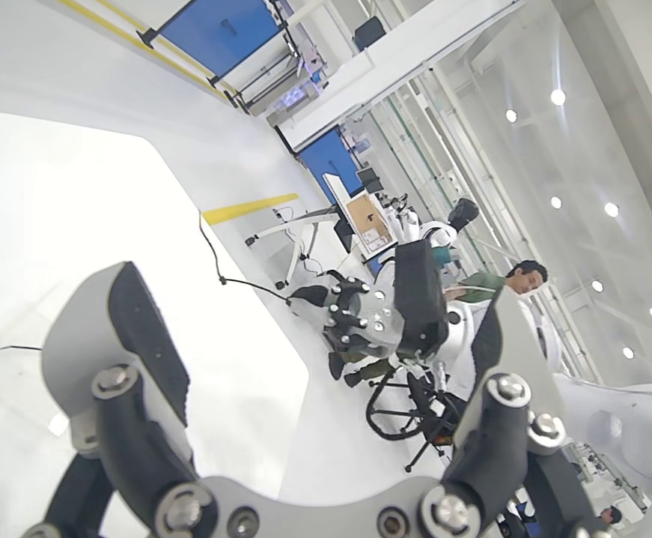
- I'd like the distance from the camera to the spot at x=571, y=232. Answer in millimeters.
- 5429 millimeters
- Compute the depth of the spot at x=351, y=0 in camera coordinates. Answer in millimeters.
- 5177 millimeters
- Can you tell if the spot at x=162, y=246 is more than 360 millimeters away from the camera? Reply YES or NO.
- YES
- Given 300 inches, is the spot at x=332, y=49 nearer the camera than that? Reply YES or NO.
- YES
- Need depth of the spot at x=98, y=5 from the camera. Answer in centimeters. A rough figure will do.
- 241 centimeters
